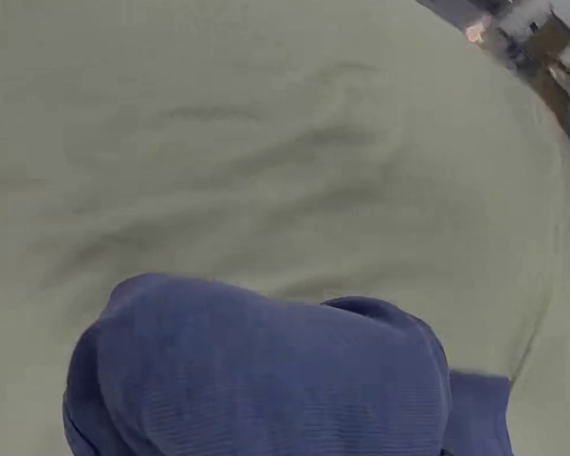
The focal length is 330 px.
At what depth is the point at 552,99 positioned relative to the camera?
123.14 inches

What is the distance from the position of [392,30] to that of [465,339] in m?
0.693

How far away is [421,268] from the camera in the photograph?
305 mm

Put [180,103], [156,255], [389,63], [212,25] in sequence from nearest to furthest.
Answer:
[156,255] → [180,103] → [212,25] → [389,63]

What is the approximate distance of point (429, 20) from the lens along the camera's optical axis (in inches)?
35.41

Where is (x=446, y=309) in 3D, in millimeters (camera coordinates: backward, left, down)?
(-290, -158, 77)

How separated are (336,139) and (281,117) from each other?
0.065 meters

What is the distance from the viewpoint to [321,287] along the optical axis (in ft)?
0.849

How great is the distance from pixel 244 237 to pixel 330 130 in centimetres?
17.8

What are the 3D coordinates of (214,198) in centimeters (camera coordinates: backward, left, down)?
(-27.2, 5.8, -2.5)

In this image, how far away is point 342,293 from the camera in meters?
0.262

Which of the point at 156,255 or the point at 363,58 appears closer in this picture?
the point at 156,255

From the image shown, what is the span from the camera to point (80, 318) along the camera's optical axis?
19.3 centimetres

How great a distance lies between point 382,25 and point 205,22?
0.434 metres

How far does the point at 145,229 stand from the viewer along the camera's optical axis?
0.240m

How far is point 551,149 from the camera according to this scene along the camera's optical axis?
0.734m

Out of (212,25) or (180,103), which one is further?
(212,25)

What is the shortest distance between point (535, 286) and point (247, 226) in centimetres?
39.8

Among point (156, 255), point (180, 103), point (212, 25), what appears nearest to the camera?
point (156, 255)

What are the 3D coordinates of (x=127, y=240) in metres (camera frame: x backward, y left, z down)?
(-0.231, 0.116, 0.005)

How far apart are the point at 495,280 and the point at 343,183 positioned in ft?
0.724

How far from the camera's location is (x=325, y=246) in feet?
0.925

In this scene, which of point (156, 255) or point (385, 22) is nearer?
point (156, 255)
